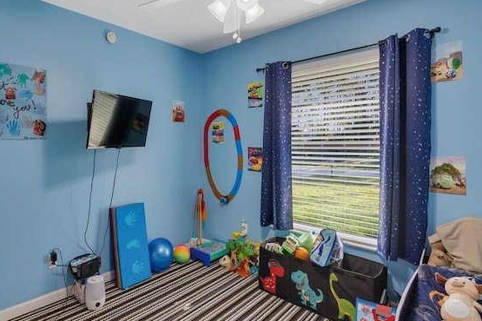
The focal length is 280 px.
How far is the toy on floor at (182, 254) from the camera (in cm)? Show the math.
Edge pixels: (181, 244), (181, 264)
Actual size ≈ 22.4 cm
Apparent size = 264 - 244 = 20 px
Distance from the camera = focal length × actual size / apparent size = 280 × 22.4 / 20 = 313.6 cm
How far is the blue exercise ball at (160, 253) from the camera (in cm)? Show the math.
Edge pixels: (160, 237), (160, 272)
Actual size ≈ 36.3 cm
Apparent size = 272 - 237 = 35 px
Distance from the camera = focal length × actual size / apparent size = 280 × 36.3 / 35 = 290.4 cm
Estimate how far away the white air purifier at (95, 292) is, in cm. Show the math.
Edge pixels: (95, 275), (95, 310)
Actual size ≈ 28.6 cm
Apparent size = 310 - 275 = 35 px
Distance from the camera = focal length × actual size / apparent size = 280 × 28.6 / 35 = 228.8 cm
